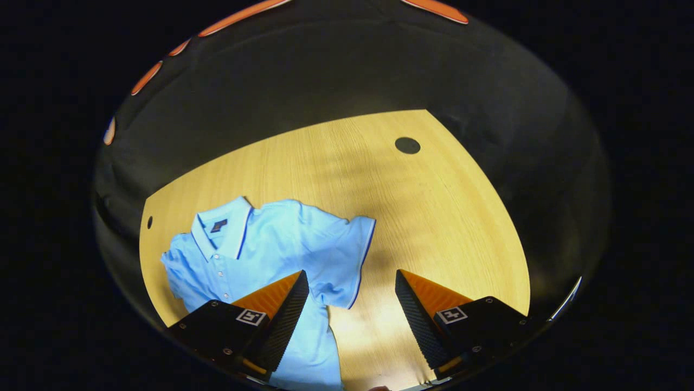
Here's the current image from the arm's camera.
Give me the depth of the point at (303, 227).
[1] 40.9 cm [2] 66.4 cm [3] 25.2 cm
3
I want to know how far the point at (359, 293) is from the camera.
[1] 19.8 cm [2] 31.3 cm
1
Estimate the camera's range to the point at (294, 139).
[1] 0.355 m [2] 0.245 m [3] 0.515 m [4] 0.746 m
1
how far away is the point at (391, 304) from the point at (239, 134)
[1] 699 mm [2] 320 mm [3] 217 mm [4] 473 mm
4
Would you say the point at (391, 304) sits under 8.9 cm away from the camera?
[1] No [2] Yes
1
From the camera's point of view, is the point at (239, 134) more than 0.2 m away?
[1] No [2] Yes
2
